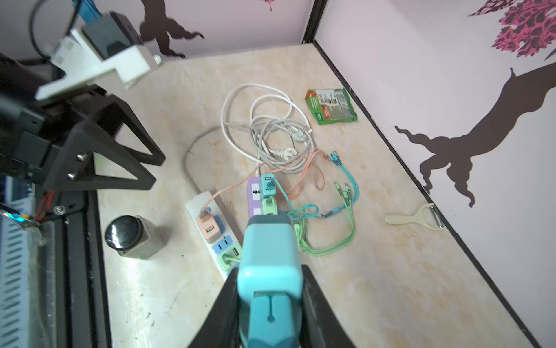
the point at x=172, y=201 ↔ the plug at x=268, y=184 distance: 20.2cm
the point at x=177, y=117 ↔ the point at x=171, y=58 distance: 26.6cm
the point at x=172, y=75 ↔ the point at x=178, y=80 distance: 2.4cm
the point at x=225, y=319 ↔ the point at x=179, y=109 distance: 51.4cm
range to the point at x=177, y=117: 48.5cm
measured depth of the plug at x=268, y=184: 36.0cm
range offset the point at x=171, y=58 behind the point at x=178, y=80: 9.1cm
